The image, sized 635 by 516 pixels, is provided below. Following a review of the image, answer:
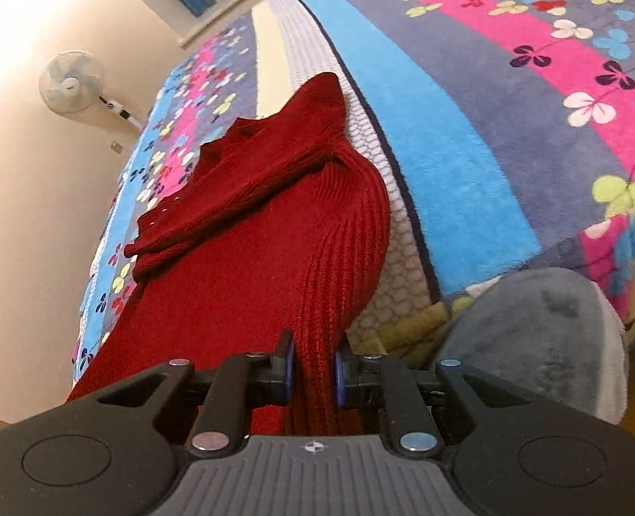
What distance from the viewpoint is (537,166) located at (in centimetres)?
30.2

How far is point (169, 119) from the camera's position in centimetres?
107.7

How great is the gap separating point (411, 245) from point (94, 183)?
212.6cm

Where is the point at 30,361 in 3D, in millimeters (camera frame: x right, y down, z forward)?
(-1242, 451, 1108)

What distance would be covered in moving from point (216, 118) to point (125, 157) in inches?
69.70

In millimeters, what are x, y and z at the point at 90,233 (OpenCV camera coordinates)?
(-1274, -134, 1693)

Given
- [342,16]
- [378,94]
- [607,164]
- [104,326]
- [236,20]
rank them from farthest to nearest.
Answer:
[236,20] → [342,16] → [104,326] → [378,94] → [607,164]

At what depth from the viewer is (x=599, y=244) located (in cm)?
24.5

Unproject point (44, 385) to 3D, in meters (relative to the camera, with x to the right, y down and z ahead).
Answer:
(-1.185, 0.557, 1.122)

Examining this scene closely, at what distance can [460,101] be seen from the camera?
0.393 m

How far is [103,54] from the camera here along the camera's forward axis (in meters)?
1.720

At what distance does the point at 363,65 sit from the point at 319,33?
30.3cm

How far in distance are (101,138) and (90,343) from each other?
1.959 m

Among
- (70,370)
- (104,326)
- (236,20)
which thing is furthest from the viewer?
(236,20)

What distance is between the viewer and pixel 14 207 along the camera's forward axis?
127.1 centimetres

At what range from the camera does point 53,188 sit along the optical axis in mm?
1535

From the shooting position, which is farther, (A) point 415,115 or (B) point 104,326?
(B) point 104,326

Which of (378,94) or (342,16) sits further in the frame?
(342,16)

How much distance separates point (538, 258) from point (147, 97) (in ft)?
8.285

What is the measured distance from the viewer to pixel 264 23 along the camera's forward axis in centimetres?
109.4

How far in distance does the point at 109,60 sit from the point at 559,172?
2.510 m

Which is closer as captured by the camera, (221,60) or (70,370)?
(221,60)

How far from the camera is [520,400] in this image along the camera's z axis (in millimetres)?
69
